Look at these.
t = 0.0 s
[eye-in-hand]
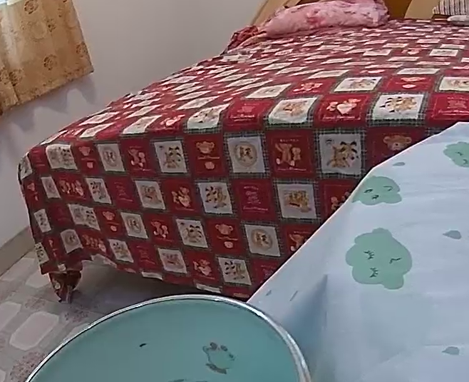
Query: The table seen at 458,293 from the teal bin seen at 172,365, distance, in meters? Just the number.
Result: 0.24
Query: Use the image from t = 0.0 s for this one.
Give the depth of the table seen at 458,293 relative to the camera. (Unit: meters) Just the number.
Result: 0.24
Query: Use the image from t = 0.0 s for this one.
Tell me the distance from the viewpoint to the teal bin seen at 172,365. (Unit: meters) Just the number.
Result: 0.35
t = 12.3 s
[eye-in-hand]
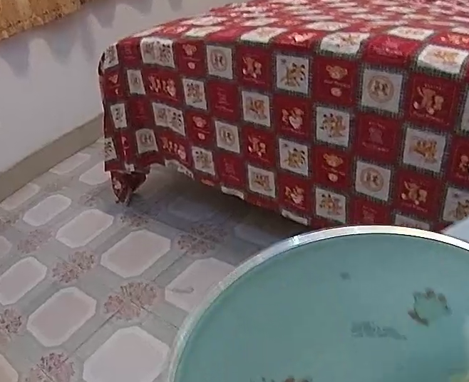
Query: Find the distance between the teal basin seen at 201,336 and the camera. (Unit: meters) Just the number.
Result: 0.23
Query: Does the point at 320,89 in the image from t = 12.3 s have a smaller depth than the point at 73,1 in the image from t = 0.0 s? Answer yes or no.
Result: Yes.
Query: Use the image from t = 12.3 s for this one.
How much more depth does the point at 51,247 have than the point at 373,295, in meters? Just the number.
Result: 1.16
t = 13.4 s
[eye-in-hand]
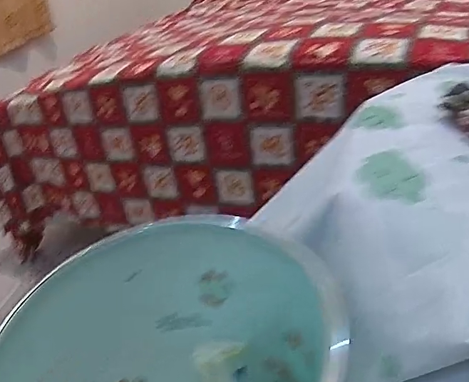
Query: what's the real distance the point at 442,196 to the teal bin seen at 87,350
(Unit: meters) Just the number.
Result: 0.28
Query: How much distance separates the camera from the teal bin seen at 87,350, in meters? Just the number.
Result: 0.31
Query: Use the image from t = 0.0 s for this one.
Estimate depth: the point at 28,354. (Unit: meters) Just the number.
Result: 1.35
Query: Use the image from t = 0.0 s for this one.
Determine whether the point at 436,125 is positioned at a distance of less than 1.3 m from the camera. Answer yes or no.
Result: Yes.
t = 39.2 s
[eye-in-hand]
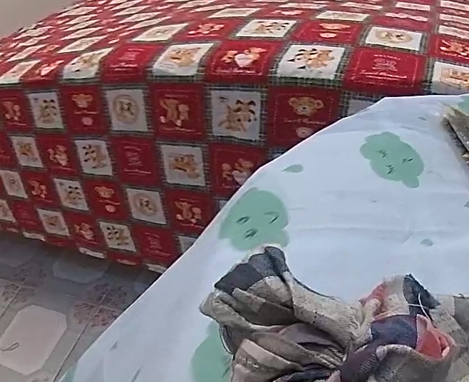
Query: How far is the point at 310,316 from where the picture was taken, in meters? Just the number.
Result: 0.11
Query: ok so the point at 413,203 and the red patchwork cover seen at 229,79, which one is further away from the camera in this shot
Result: red patchwork cover seen at 229,79
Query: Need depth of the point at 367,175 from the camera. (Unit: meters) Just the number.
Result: 0.30
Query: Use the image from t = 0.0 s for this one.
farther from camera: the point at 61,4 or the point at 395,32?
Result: point at 61,4
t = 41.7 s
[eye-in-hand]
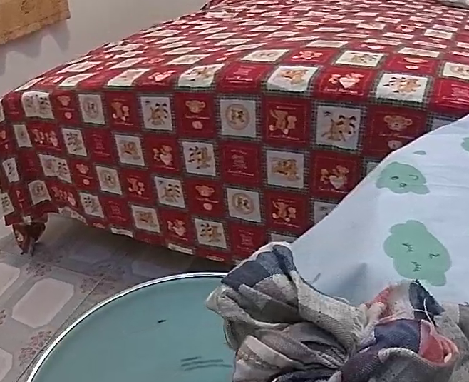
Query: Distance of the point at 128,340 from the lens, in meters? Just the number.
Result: 0.32
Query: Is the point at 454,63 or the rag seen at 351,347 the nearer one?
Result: rag seen at 351,347
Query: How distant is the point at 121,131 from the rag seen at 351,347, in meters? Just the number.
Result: 0.97
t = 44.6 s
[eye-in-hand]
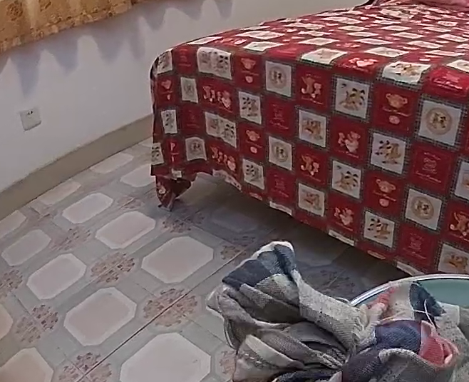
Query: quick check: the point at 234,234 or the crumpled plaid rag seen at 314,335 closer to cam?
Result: crumpled plaid rag seen at 314,335
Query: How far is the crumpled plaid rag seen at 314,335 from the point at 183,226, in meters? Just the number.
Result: 1.41
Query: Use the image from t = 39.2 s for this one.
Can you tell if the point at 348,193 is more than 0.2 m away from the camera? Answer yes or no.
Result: Yes.
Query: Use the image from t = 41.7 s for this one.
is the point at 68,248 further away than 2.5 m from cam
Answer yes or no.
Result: No.
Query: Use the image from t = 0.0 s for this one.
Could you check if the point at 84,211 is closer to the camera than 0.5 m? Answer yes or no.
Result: No.
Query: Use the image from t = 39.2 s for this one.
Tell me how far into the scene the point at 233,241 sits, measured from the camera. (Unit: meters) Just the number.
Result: 0.26
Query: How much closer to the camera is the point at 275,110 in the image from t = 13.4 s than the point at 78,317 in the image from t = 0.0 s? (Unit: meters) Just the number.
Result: 0.66
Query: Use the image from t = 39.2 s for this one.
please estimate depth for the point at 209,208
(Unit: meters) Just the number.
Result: 0.76
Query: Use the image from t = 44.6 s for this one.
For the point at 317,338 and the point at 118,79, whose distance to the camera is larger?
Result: point at 118,79
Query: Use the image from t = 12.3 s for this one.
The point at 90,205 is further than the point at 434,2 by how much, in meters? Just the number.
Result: 0.28
